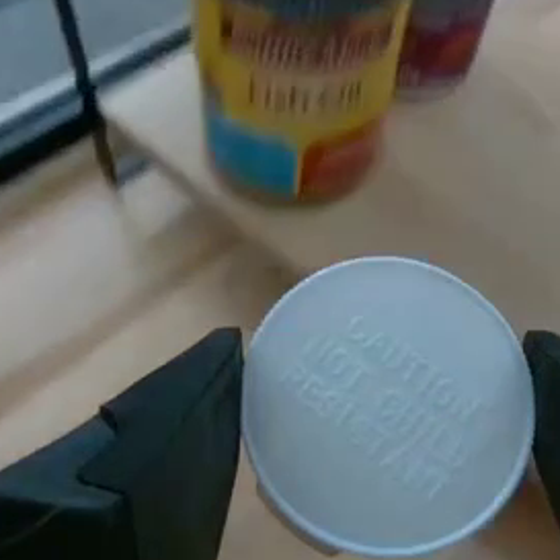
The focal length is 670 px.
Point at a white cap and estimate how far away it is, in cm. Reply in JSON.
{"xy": [386, 376], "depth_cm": 10.2}
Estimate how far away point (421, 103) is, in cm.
29.7
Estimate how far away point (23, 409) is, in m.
0.249
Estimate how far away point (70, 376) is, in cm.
25.8
